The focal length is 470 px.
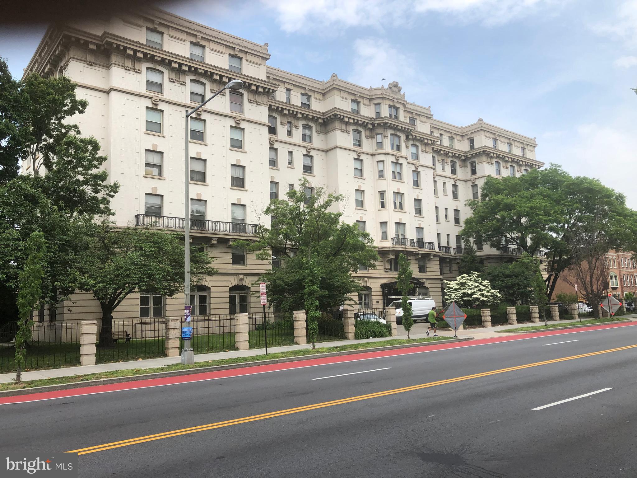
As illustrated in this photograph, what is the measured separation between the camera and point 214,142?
36750 millimetres

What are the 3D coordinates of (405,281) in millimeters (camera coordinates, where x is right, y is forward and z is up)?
(5041, 27484, -2453)

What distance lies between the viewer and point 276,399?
35.4 ft

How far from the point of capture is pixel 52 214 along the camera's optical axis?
66.2 ft

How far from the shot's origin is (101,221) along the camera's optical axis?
2477cm

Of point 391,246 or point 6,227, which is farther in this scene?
point 391,246

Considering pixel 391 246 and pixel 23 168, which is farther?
pixel 391 246

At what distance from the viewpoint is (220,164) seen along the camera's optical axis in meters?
36.8

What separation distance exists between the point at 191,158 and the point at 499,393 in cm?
2992

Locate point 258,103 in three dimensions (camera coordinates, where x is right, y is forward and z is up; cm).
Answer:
(-510, 3978, 1144)

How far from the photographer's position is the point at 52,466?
569cm

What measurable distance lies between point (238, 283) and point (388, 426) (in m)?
29.3

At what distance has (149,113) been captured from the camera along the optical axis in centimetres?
3422

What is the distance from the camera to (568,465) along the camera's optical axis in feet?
20.0

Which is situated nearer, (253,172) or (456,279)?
(253,172)

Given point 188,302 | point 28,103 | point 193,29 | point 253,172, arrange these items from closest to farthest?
point 188,302 → point 28,103 → point 193,29 → point 253,172

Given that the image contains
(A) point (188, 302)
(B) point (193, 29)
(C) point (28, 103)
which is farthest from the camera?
(B) point (193, 29)

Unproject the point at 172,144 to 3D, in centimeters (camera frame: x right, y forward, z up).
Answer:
(-1075, 3478, 697)

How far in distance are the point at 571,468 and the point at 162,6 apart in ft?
22.2

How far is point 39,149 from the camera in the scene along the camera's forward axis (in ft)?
85.1

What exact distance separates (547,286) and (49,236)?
45.9 metres

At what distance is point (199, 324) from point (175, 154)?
492 inches

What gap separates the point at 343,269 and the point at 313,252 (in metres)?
2.25
